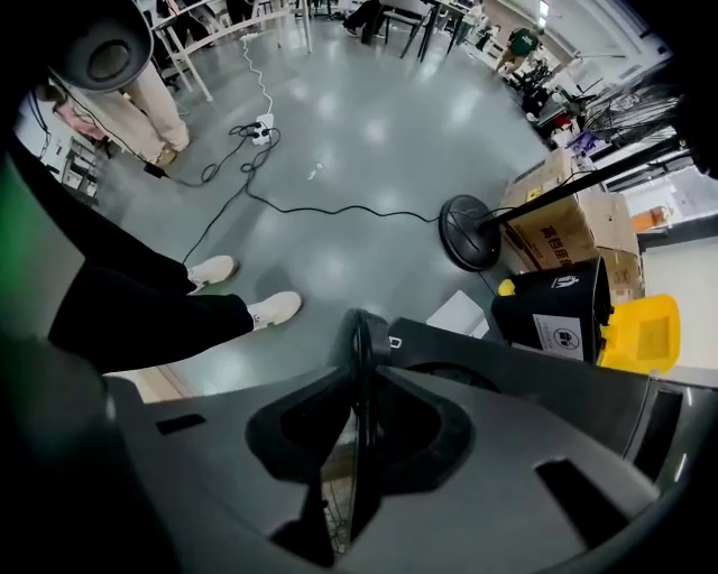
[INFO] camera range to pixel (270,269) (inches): 26
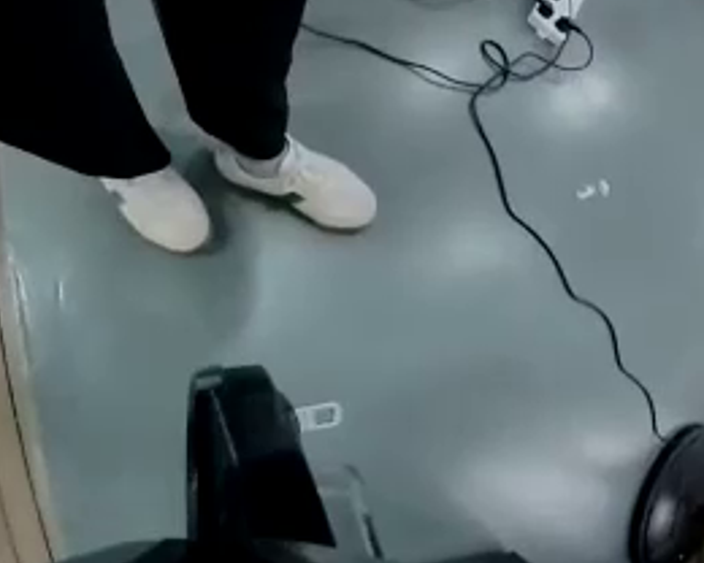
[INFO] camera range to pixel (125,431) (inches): 23
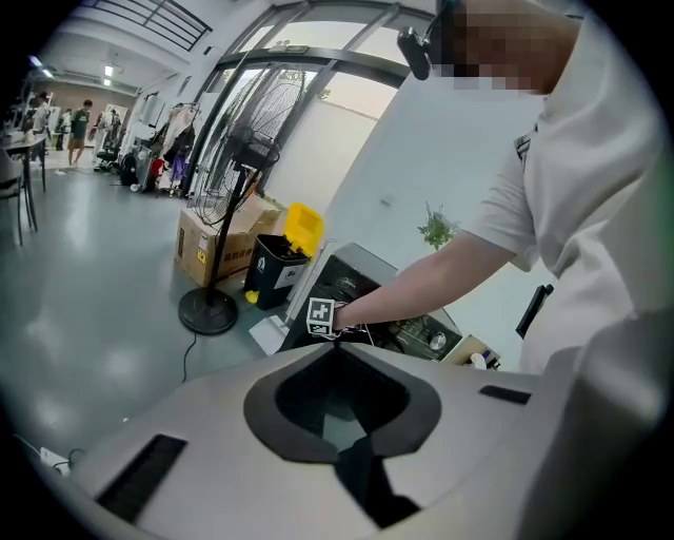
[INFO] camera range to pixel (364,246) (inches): 48
